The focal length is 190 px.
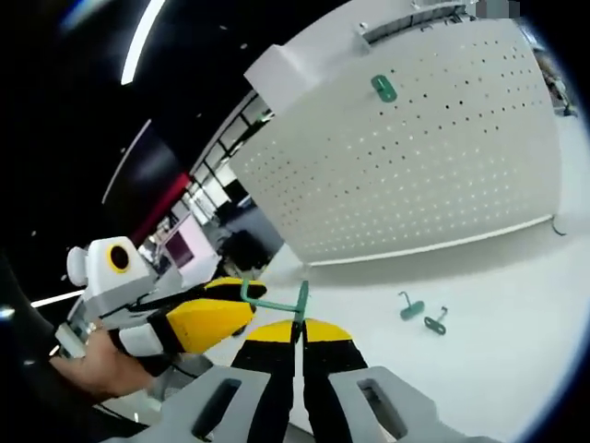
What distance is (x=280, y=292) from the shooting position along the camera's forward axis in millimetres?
549

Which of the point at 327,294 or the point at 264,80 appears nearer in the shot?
the point at 327,294

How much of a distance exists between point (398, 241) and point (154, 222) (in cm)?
88.3

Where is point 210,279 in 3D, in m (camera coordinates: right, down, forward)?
(-0.344, 0.198, 0.696)

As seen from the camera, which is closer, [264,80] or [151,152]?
[151,152]

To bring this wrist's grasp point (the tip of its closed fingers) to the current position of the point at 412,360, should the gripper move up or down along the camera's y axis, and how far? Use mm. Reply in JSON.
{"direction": "down", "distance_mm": 134}

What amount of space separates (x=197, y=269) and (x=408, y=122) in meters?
0.929

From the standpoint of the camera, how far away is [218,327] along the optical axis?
3.42 inches

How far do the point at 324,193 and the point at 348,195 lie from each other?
5.2 centimetres

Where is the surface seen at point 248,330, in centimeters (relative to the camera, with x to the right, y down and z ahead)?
(-13.8, 28.1, 47.5)

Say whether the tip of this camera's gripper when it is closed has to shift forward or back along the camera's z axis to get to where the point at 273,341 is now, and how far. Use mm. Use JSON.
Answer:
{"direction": "back", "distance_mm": 49}

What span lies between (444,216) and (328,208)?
0.785 feet

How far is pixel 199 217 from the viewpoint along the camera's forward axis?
5188 millimetres

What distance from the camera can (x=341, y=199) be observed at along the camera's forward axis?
0.378 meters

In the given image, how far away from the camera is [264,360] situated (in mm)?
63

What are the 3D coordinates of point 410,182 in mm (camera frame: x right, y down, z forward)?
(189, -78, 284)

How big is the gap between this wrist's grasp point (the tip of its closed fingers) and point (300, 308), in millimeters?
14

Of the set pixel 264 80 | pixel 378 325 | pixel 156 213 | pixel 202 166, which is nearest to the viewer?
pixel 378 325

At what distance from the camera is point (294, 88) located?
7.143ft

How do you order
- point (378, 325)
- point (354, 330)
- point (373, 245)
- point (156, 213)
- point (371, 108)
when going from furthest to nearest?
point (156, 213)
point (373, 245)
point (354, 330)
point (378, 325)
point (371, 108)

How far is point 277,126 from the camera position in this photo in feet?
1.100

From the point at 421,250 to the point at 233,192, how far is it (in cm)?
297.8

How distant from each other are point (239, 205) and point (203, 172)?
297.9 centimetres

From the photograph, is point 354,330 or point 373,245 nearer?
point 354,330

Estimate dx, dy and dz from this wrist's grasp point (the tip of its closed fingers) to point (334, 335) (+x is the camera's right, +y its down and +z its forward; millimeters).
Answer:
(6, -3, -43)

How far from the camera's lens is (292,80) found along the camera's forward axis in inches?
83.17

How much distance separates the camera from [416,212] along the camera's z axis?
312 millimetres
